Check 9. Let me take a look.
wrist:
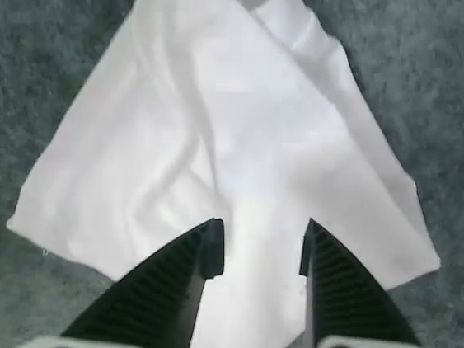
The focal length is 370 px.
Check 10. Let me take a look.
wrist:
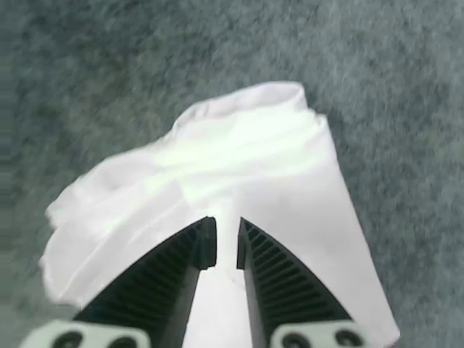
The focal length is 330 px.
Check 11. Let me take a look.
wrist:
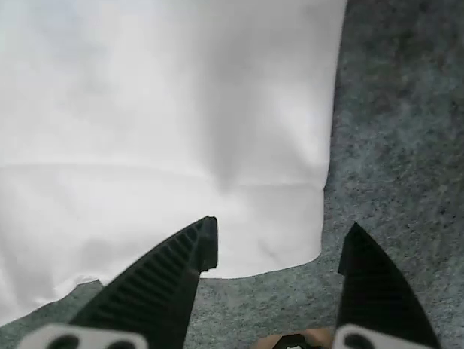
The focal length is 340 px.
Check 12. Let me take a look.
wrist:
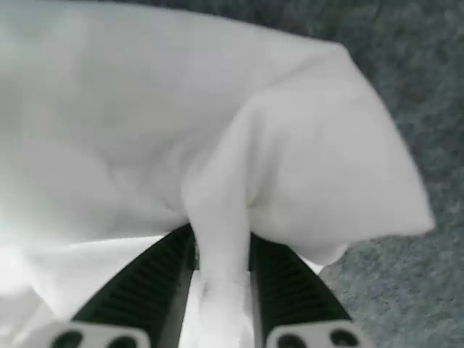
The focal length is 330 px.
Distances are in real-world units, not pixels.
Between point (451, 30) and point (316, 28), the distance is 3.5 centimetres.
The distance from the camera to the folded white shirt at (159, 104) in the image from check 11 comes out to 14.4 centimetres.
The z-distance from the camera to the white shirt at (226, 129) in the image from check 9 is 18.1 centimetres.
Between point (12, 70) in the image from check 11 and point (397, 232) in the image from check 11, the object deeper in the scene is point (397, 232) in the image from check 11.
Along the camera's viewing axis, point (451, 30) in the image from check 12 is 8.5 centimetres out.
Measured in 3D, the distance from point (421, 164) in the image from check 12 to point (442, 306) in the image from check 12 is 7.9 centimetres.
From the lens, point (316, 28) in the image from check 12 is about 8.5 centimetres away.
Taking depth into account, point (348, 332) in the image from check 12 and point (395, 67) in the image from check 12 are 7.1 centimetres apart.
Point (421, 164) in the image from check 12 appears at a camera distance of 10.6 centimetres.
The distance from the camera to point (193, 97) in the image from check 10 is 15.9 centimetres.
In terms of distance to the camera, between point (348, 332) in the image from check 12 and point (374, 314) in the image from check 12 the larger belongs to point (374, 314) in the image from check 12.
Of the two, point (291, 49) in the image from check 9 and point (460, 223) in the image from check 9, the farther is point (460, 223) in the image from check 9.
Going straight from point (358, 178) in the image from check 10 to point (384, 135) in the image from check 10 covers 2.6 centimetres.
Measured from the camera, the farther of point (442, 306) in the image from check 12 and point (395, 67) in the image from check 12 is point (442, 306) in the image from check 12.
